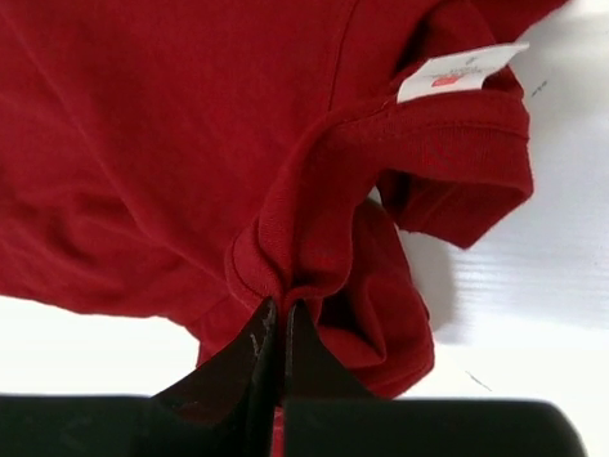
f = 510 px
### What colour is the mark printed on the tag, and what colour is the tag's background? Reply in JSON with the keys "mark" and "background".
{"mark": "red", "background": "white"}

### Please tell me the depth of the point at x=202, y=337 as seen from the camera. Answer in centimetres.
Approximately 28.1 cm.

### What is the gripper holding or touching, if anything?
The gripper is pinching a fold of the red fabric.

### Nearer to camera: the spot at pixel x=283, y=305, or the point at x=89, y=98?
The spot at pixel x=283, y=305.

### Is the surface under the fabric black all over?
No, the surface under the fabric is white.

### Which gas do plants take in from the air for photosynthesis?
Carbon dioxide

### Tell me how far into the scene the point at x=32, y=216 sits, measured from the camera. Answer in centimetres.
Approximately 29.2 cm.

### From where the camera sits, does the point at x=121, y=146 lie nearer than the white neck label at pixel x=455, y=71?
No.

